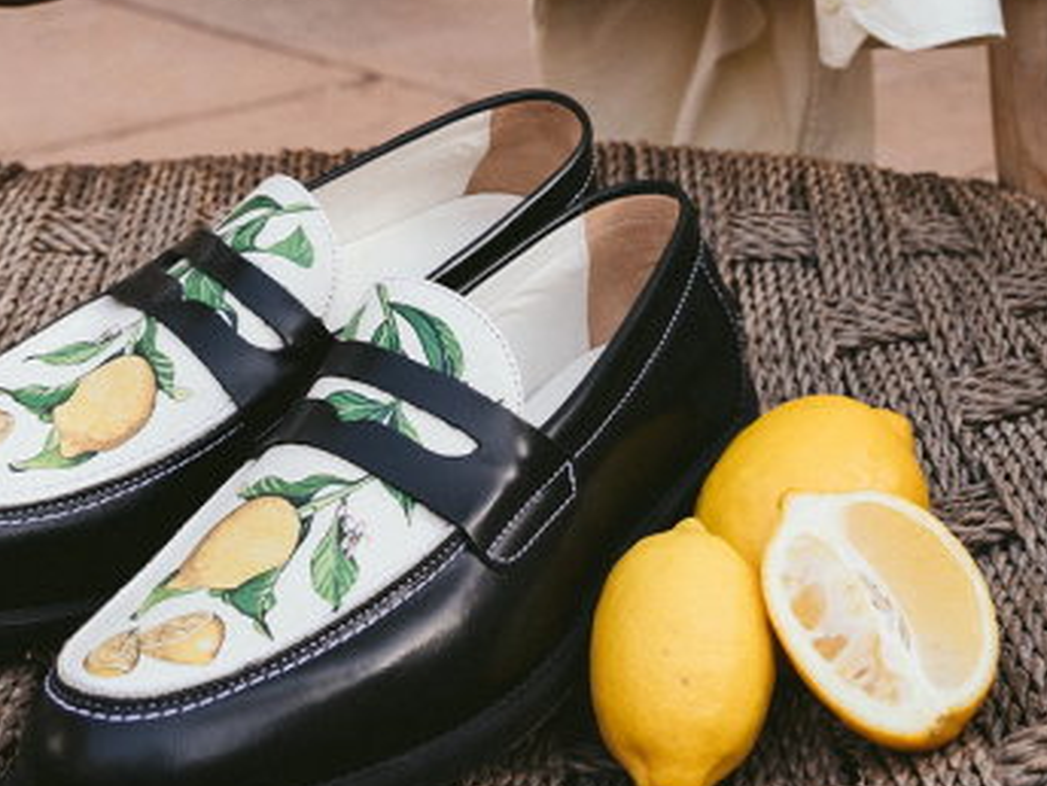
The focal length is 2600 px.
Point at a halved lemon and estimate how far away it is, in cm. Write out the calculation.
Location: (881, 616)
Opposite edges: (798, 495), (960, 729)
Size in pixels = √((960 - 798)² + (729 - 495)²) = 285 px
Real size ≈ 8.0 cm
Depth = focal length × real size / size in pixels = 2600 × 8.0 / 285 = 73.0 cm
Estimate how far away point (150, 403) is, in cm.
78.8
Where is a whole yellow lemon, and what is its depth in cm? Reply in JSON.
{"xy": [683, 662], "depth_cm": 69.4}
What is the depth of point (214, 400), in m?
0.790
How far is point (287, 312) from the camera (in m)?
0.803
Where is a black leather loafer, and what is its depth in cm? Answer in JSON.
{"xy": [168, 382], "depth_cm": 79.4}
